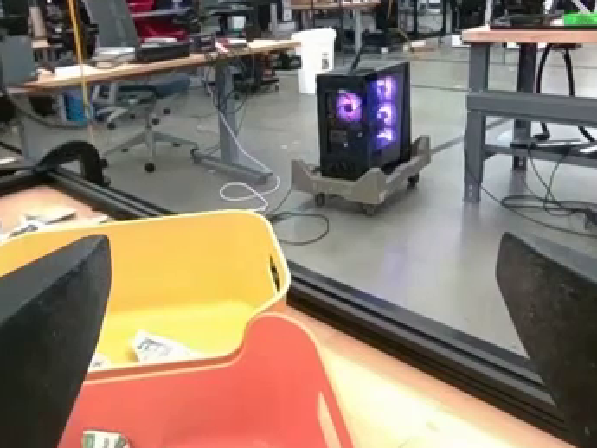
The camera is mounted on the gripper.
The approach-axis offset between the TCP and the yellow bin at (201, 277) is 29 cm.
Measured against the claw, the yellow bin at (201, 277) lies left.
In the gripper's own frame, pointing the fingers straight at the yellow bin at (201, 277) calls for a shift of 5 cm left and 19 cm down.
